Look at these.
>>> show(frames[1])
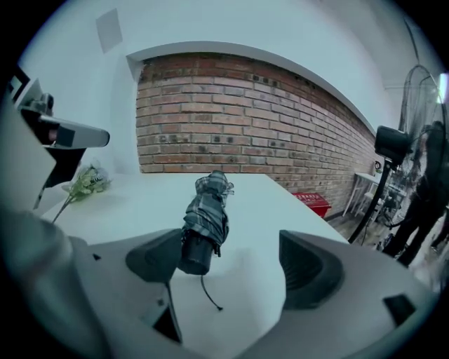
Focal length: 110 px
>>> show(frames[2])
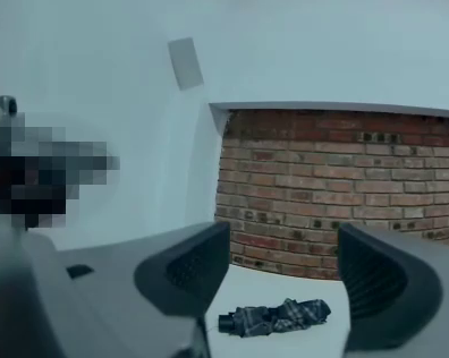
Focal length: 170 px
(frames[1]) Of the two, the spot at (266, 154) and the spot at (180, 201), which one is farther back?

the spot at (266, 154)

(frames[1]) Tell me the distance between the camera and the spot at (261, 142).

63.7 centimetres

